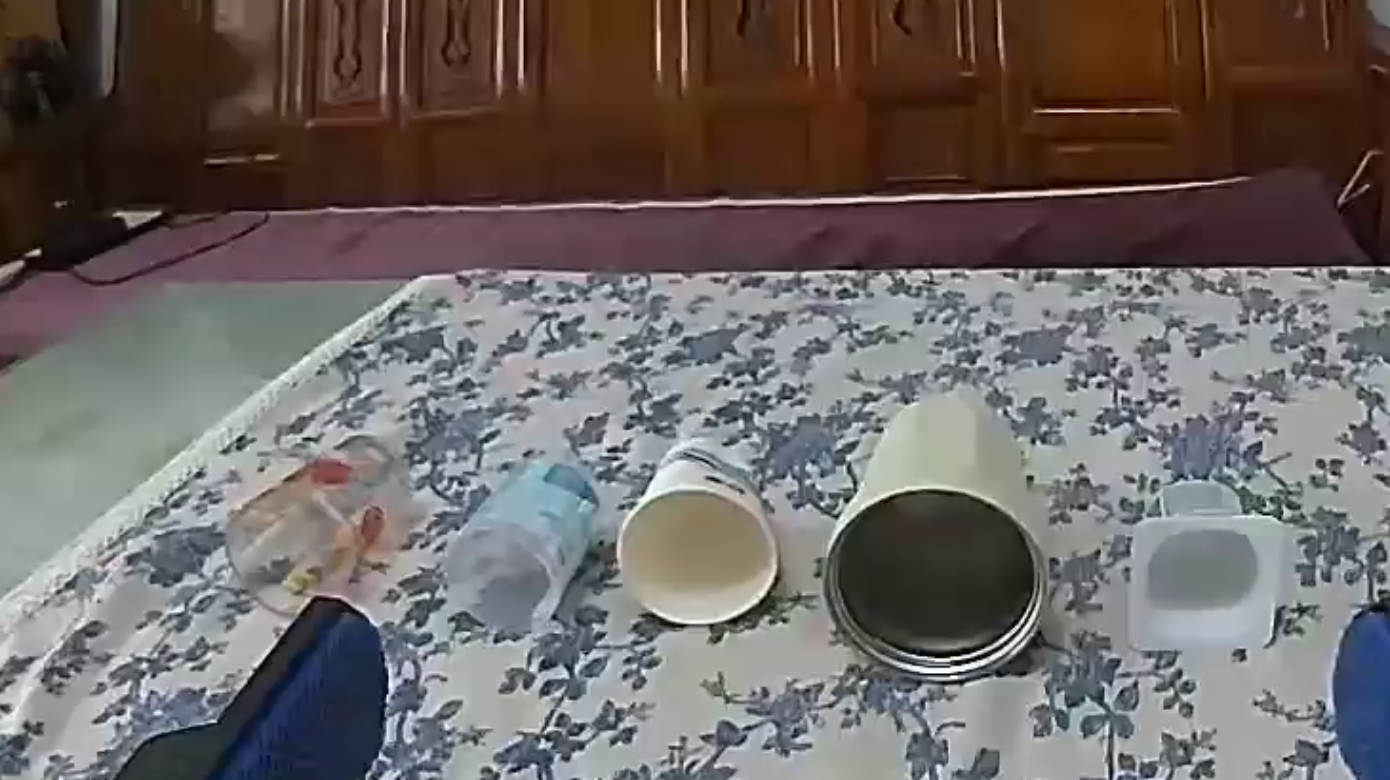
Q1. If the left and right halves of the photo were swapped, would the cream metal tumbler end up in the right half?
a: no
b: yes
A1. a

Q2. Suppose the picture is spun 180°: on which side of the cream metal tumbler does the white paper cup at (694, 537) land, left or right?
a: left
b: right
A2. b

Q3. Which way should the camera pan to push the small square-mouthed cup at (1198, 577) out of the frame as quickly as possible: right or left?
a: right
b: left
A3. b

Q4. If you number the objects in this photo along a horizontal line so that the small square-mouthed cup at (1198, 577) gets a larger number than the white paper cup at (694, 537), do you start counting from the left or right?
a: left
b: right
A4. a

